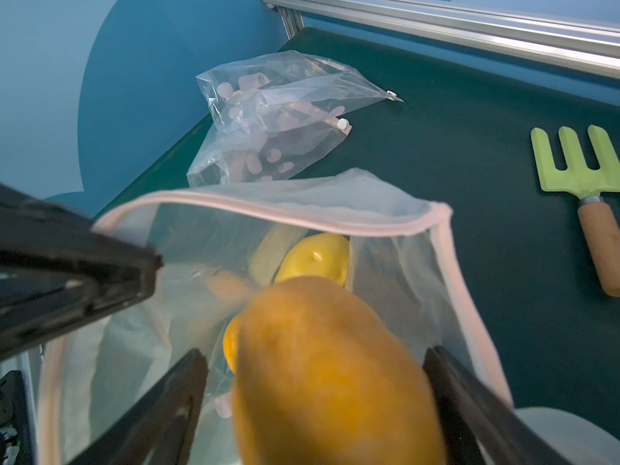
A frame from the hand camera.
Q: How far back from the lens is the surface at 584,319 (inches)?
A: 9in
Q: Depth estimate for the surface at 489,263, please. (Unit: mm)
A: 267mm
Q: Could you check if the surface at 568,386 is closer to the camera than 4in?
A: No
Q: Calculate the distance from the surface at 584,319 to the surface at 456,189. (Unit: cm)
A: 16cm
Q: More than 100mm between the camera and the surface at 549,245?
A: Yes
